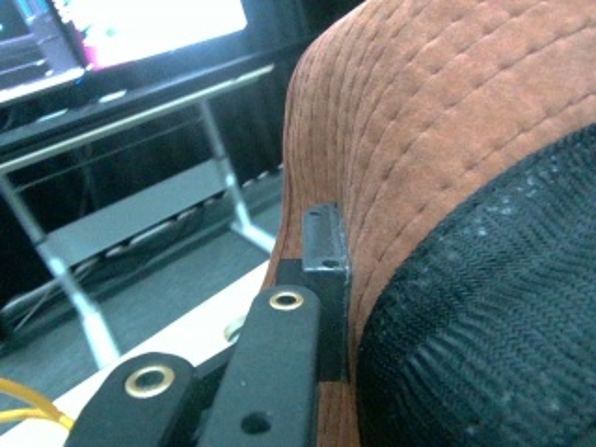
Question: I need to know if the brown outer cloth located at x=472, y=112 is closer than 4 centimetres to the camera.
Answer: Nope

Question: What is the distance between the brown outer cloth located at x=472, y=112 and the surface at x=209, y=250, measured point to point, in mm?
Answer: 1898 millimetres

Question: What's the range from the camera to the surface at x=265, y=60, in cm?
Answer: 129.9 centimetres

